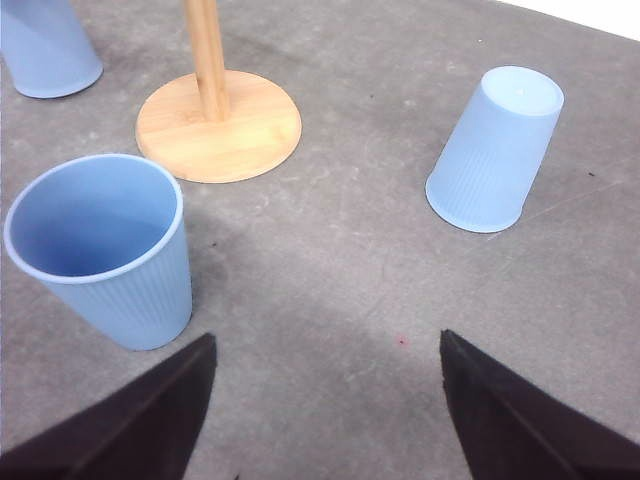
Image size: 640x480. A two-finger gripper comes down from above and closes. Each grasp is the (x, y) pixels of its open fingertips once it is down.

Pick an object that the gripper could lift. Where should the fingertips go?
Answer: [[448, 111], [561, 152]]

